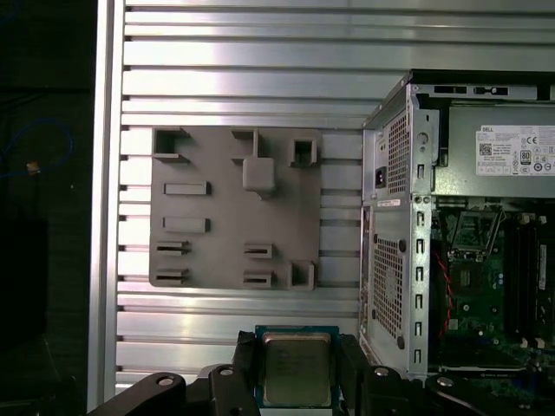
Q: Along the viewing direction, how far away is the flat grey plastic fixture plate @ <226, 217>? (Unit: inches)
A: roughly 17.3 inches
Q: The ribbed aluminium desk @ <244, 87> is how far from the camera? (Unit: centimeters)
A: roughly 44.9 centimeters
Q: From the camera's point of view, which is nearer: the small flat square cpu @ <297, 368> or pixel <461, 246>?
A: the small flat square cpu @ <297, 368>
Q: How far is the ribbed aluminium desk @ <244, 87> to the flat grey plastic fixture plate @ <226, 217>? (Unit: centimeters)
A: roughly 17.3 centimeters
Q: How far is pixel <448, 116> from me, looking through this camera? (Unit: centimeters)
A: roughly 27.5 centimeters
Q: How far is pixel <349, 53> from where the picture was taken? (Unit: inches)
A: roughly 17.6 inches
